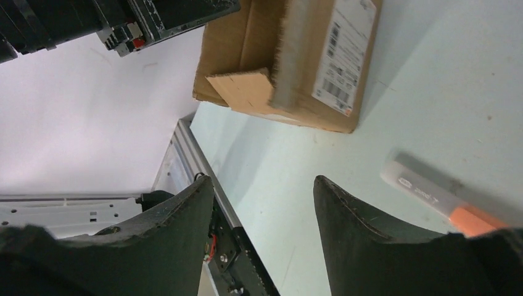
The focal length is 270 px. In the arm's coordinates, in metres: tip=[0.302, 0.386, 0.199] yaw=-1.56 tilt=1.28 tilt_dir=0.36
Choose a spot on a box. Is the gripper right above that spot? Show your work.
Box: at (282, 71)
Going straight down, the gripper lands at: (407, 192)
Offset right in the image: about -0.025 m
Offset up in the image: about 0.095 m
Image right, in the arm's axes = (cos(yaw), sin(yaw)) = (cos(-1.56), sin(-1.56)) = (0.011, -1.000)
Image up, in the arm's axes = (-sin(yaw), cos(yaw)) = (1.000, 0.011)
Move = offset right * image right + offset up * image up = -0.025 * (0.011, -1.000) + 0.095 * (1.000, 0.011) = (0.095, 0.026) m
New position = tip + move = (0.302, 0.386) + (0.095, 0.026) = (0.397, 0.412) m
Distance to move = sqrt(0.095^2 + 0.026^2) = 0.098 m
Lined up (within 0.02 m)? 0.098 >= 0.02, so no
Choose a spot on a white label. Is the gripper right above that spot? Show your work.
White label: at (338, 74)
Going straight down, the gripper lands at: (407, 192)
Offset right in the image: about -0.022 m
Offset up in the image: about 0.117 m
Image right, in the arm's axes = (cos(yaw), sin(yaw)) = (cos(-1.56), sin(-1.56)) = (0.011, -1.000)
Image up, in the arm's axes = (-sin(yaw), cos(yaw)) = (1.000, 0.011)
Move = offset right * image right + offset up * image up = -0.022 * (0.011, -1.000) + 0.117 * (1.000, 0.011) = (0.117, 0.023) m
New position = tip + move = (0.302, 0.386) + (0.117, 0.023) = (0.419, 0.409) m
Distance to move = sqrt(0.117^2 + 0.023^2) = 0.119 m
Lined up (within 0.02 m)? 0.119 >= 0.02, so no
